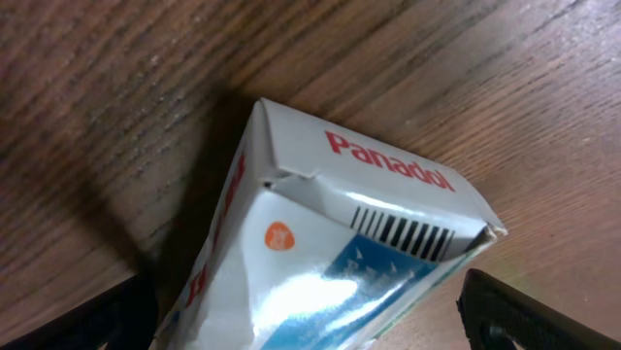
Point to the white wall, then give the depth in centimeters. Not in frame
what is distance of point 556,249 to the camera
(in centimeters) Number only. 11.9
